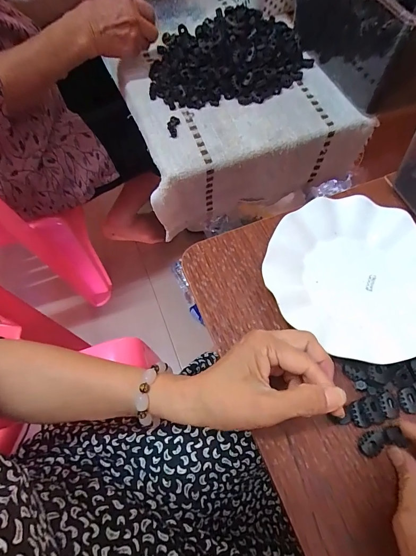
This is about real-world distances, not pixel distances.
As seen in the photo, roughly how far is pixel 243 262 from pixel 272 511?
1.167ft

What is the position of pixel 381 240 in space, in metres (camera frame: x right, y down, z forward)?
(0.194, -0.042, 0.357)

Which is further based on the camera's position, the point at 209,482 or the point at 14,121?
the point at 14,121

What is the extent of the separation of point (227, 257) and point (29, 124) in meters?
0.416

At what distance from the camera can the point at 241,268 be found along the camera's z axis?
1.181 ft

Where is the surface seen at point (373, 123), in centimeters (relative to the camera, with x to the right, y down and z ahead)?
(26.1, -24.4, 50.4)

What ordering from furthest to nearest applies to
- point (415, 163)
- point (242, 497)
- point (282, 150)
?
point (282, 150) → point (242, 497) → point (415, 163)

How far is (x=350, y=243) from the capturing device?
36.2cm

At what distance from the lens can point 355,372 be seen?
300 millimetres

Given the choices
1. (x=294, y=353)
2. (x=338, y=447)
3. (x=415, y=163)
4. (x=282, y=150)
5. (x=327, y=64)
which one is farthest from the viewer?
(x=327, y=64)

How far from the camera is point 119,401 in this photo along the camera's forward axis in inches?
10.90

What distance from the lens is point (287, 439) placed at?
28.4cm

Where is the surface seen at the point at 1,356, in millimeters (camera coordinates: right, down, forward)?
(-195, 75, 303)

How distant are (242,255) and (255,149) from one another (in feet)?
0.644

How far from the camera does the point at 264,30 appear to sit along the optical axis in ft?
1.663

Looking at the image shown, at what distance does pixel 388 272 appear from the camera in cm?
34.4

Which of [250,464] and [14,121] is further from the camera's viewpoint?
[14,121]

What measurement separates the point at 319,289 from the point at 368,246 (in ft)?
0.255

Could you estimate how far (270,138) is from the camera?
470mm

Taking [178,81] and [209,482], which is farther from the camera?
[178,81]

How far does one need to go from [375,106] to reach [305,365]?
441 millimetres

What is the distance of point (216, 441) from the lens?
382 millimetres

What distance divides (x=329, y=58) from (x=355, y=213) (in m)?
0.338
